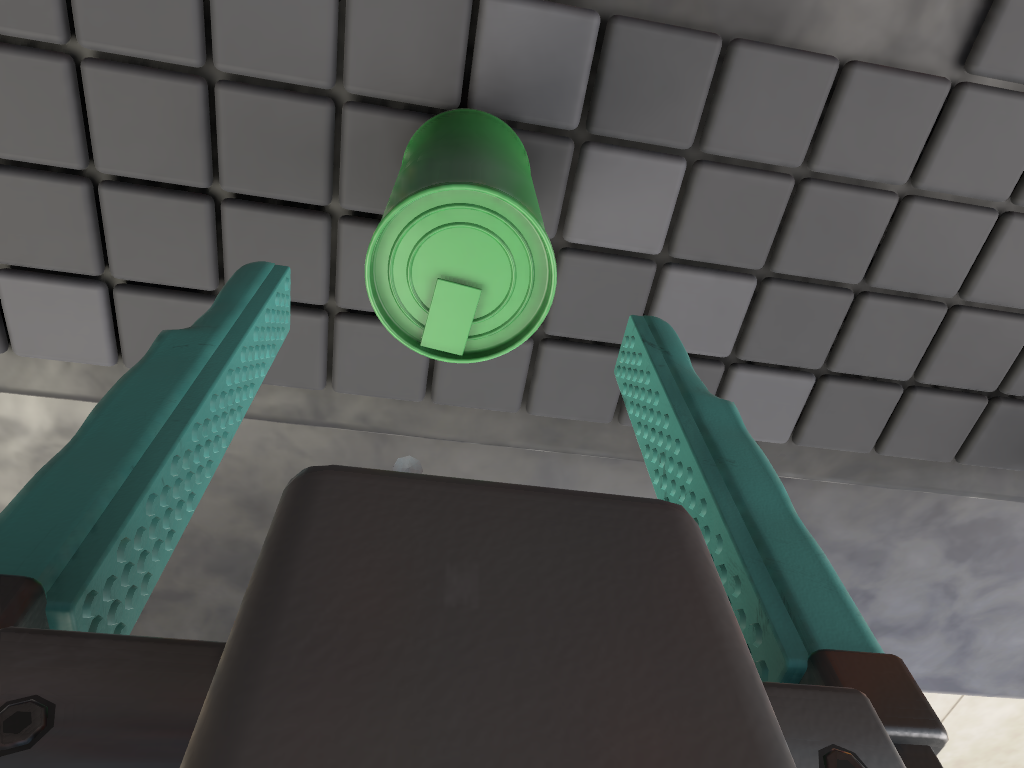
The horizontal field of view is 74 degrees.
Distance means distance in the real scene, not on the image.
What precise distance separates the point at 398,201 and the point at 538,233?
0.042 m

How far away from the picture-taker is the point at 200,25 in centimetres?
27.8

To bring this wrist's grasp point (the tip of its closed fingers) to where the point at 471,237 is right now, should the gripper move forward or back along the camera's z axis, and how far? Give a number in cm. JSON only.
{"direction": "forward", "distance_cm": 3.5}

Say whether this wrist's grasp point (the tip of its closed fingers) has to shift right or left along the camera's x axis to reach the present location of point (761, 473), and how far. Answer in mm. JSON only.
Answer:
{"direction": "right", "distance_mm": 55}

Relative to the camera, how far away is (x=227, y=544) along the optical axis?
1.519ft

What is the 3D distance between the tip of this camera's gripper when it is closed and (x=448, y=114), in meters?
0.156

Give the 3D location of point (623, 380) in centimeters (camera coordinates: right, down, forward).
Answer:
(2.7, -0.1, 16.6)

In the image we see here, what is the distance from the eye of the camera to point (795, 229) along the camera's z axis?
1.091 feet

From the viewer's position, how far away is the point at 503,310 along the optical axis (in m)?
0.215

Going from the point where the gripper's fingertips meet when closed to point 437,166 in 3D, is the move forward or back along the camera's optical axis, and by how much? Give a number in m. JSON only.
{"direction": "forward", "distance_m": 0.046}

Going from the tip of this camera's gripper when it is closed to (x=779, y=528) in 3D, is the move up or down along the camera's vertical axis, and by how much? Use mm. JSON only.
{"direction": "down", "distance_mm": 37}

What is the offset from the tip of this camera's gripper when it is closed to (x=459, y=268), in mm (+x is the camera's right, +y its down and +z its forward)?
(-3, -20, 40)

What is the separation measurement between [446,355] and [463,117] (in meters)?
0.115

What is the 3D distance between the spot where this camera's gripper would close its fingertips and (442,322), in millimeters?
48

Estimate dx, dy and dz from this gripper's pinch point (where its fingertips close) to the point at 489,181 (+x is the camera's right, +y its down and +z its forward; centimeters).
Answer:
(0.6, -4.4, 3.4)

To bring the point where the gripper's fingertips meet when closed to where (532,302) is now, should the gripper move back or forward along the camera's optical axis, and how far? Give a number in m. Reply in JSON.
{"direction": "forward", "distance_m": 0.047}

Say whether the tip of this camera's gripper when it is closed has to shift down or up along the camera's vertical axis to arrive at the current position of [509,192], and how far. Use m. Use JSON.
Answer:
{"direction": "up", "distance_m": 0.041}

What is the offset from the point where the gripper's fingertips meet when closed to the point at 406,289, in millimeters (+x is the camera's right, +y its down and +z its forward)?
(-20, -14, 42)

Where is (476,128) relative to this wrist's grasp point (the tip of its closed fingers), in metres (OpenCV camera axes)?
(-0.001, -0.083, 0.094)

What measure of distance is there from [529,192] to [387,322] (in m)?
0.064
